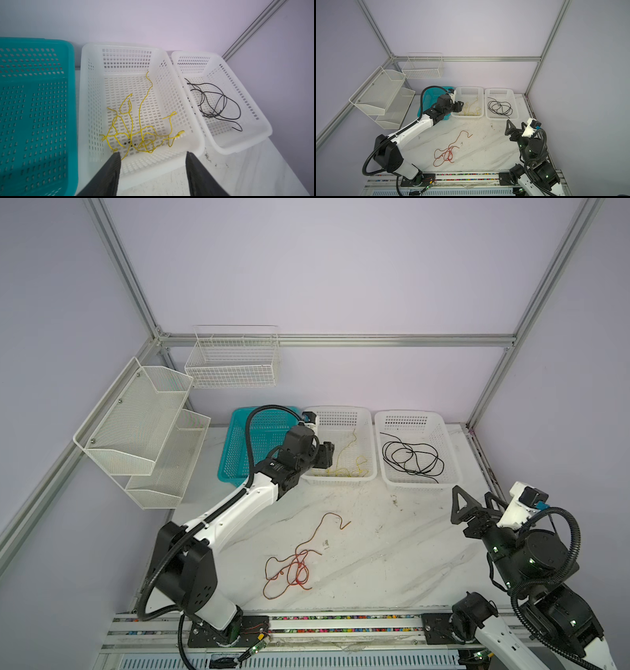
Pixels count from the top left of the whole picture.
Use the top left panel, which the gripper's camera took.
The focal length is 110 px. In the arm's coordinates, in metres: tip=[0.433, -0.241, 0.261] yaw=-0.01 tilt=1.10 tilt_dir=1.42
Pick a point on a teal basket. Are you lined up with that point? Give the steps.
Teal basket: at (34, 101)
Going straight down, the gripper lands at: (133, 171)
Error right in the image ≈ -0.270 m
Error up in the image ≈ 0.151 m
Image right, in the arm's axes = (cos(yaw), sin(yaw)) = (cos(-0.01), sin(-0.01)) = (1.000, -0.010)
Image up, in the arm's axes = (-sin(yaw), cos(yaw)) = (0.010, 1.000)
Move = error right × image right + error up × image up = -0.270 × (1.000, -0.010) + 0.151 × (0.010, 1.000) = (-0.268, 0.154) m
Goal = tip + move = (0.433, -0.241) + (-0.268, 0.154) = (0.165, -0.087) m
Length of the move = √((-0.268)² + 0.154²) = 0.309 m
Lined up (within 0.02 m)? 0.309 ≥ 0.02, so no
